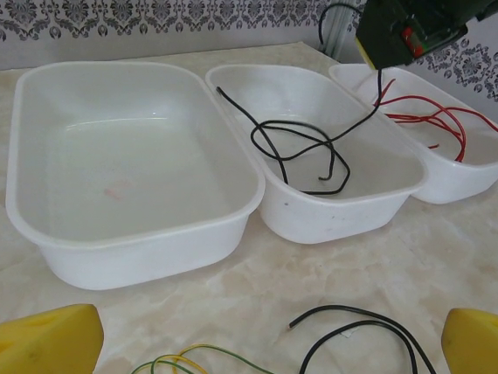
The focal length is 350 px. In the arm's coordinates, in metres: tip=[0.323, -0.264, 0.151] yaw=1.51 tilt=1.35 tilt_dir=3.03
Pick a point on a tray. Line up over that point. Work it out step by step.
Tray: pixel (471, 182)
Where the gripper would land: below the picture
Offset right in the picture: about 0.230 m
Offset up in the picture: about 0.237 m
Picture right, in the arm's axes = (cos(yaw), sin(yaw)) = (cos(1.51), sin(1.51)) = (0.061, 0.998)
Picture up, in the arm's axes = (-sin(yaw), cos(yaw)) = (-0.998, 0.061)
Move = offset right * picture right + offset up * picture up = 0.230 * (0.061, 0.998) + 0.237 * (-0.998, 0.061) = (-0.222, 0.244) m
Target = tip + move = (0.323, -0.264) + (-0.222, 0.244) = (0.101, -0.020) m
Length of the move = sqrt((-0.222)^2 + 0.244^2) = 0.330 m
Lined up before the move (within 0.02 m)? 0.330 >= 0.02, so no
